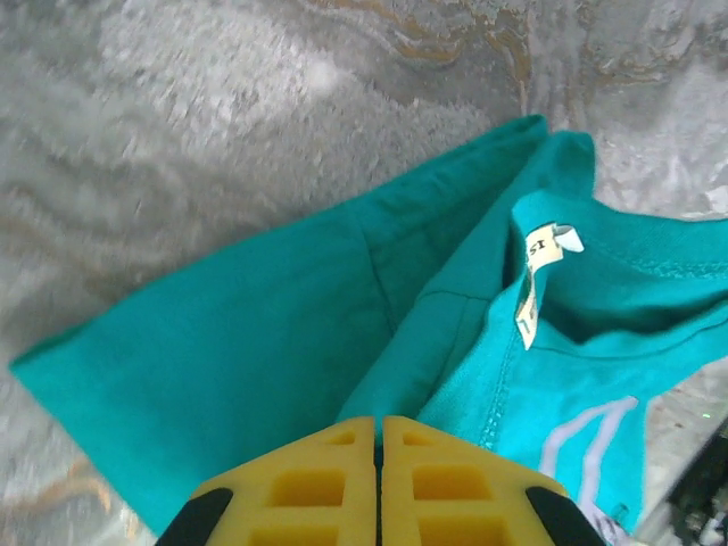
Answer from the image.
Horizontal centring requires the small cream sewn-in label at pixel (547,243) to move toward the left.
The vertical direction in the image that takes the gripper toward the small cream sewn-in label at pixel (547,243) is up.
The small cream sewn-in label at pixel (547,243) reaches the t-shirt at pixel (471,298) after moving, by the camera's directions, 1.0 inches to the left, 0.6 inches down and 0.6 inches back.
